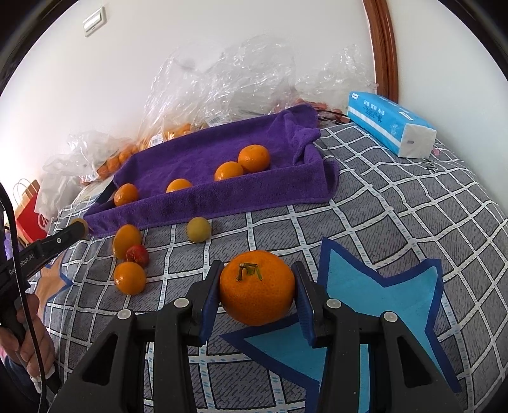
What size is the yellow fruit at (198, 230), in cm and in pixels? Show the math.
Actual size ≈ 2.4 cm
Edge pixels: (198, 217), (198, 242)
Size in pixels = 242 − 217 = 25 px
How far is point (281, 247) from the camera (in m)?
0.157
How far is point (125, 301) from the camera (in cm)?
13.9
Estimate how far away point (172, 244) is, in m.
0.187
